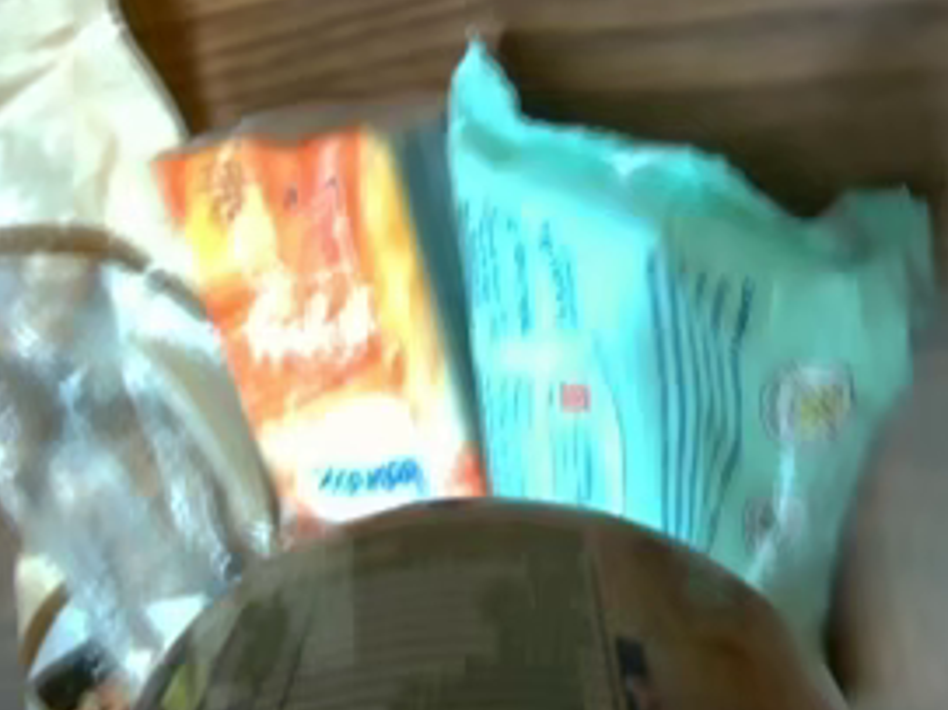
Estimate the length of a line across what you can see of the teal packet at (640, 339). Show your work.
Actual span ≈ 6.7 cm
Edges: (468, 279), (877, 423)
Span in pixels = √((877 - 468)² + (423 - 279)²) = 434 px
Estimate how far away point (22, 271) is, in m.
0.23
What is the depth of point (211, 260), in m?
0.20
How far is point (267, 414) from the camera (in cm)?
21.6
